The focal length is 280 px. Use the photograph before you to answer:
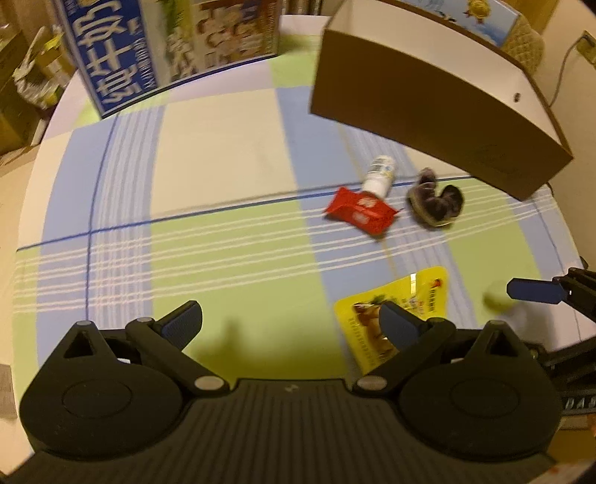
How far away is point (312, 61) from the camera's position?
1.195 feet

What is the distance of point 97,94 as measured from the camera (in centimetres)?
24.2

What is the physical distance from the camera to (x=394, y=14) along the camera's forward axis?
1.057 feet

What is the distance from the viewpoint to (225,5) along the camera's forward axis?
0.239 meters

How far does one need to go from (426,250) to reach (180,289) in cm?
23.3

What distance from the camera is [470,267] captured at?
0.832 ft

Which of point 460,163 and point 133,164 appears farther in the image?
point 460,163

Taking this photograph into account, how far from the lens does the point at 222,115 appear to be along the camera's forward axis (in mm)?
299

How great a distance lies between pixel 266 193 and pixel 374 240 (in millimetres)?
110

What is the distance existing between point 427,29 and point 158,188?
47.2 centimetres

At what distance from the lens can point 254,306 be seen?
0.220 m

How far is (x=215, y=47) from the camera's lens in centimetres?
29.3

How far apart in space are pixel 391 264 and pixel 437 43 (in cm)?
40.2

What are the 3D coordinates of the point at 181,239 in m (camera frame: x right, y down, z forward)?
(-0.098, -0.001, 0.236)

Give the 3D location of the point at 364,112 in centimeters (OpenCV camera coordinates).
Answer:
(8.1, -14.4, 28.4)

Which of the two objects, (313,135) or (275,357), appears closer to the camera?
(275,357)

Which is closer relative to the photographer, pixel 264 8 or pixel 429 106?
pixel 429 106
